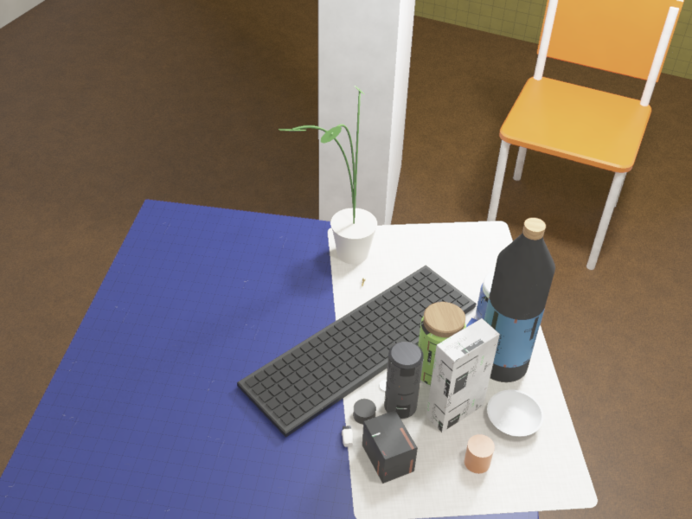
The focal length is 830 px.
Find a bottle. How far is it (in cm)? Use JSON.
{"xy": [519, 300], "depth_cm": 124.5}
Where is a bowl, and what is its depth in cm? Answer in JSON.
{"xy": [515, 413], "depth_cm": 133.1}
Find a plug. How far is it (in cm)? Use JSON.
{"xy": [347, 436], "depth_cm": 128.3}
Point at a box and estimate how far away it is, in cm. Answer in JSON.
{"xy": [461, 374], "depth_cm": 122.4}
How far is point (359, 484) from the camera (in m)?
1.236
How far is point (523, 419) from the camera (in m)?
1.322
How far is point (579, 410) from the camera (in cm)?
250.3
